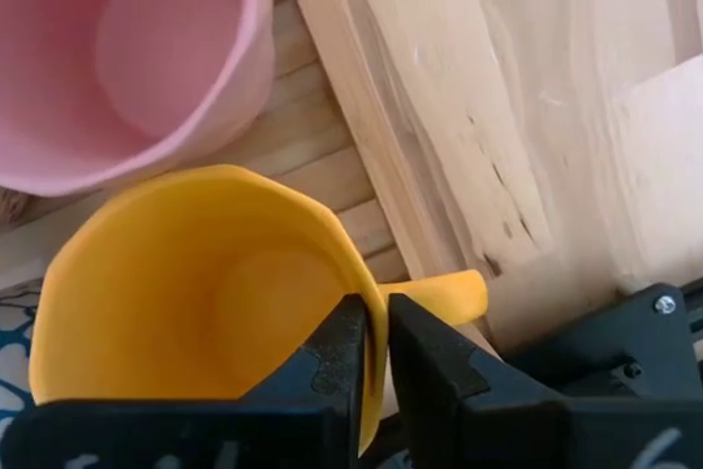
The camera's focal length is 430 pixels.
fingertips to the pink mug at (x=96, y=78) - 10.8 cm to the left; 5.6 cm up; 8.5 cm forward
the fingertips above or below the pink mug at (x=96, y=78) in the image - below
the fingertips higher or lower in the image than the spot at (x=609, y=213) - lower
